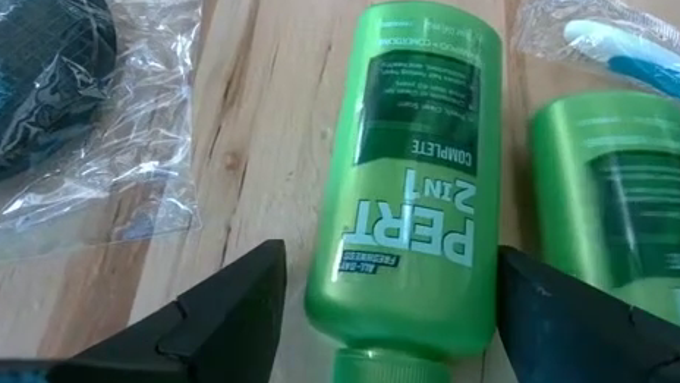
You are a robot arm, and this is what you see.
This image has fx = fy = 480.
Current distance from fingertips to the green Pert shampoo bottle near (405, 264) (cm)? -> 1.8
